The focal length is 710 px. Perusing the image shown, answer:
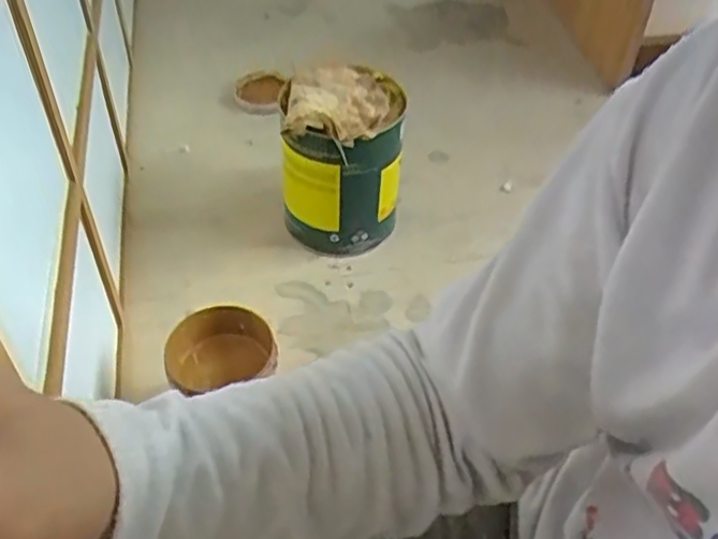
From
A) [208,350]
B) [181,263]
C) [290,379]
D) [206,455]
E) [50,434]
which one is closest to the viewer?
[50,434]

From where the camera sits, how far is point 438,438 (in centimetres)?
35.7

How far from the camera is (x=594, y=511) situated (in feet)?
1.283

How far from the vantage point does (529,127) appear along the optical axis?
3.846 ft

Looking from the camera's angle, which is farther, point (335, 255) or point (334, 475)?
point (335, 255)

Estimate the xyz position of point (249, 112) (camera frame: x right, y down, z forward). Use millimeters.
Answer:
(-168, -242, 1085)

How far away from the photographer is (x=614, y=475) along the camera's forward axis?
1.301 ft

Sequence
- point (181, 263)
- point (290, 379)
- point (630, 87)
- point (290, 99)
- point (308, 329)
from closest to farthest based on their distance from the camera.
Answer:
1. point (630, 87)
2. point (290, 379)
3. point (290, 99)
4. point (308, 329)
5. point (181, 263)

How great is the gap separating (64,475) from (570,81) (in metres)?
1.188

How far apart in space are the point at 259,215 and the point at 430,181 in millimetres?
287

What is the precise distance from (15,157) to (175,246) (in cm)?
28.1

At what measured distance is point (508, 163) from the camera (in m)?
1.112

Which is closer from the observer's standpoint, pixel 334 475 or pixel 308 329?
pixel 334 475

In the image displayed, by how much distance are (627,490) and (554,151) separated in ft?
2.785

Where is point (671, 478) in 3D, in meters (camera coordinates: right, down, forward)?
(0.126, 0.084, 0.284)

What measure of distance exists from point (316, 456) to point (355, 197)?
627 mm

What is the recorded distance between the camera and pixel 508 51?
1.220 meters

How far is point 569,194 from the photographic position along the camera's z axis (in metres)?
0.315

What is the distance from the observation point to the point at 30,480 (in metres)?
0.203

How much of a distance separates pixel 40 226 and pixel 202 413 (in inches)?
30.00

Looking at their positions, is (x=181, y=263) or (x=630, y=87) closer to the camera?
(x=630, y=87)

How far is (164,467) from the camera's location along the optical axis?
0.813 ft

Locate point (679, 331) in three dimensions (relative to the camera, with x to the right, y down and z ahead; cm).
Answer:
(12.1, 2.3, 26.6)
